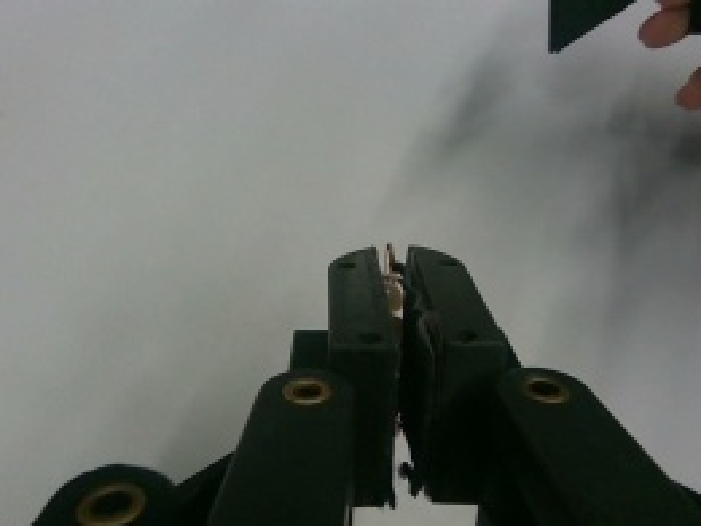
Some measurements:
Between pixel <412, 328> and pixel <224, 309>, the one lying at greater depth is pixel <224, 309>.
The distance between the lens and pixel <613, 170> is 262 mm.
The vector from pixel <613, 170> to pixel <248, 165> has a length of 160 mm.
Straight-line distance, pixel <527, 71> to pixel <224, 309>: 195 mm.
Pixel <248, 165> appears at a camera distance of 243 mm.
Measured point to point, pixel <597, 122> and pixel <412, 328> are 229 mm apart.
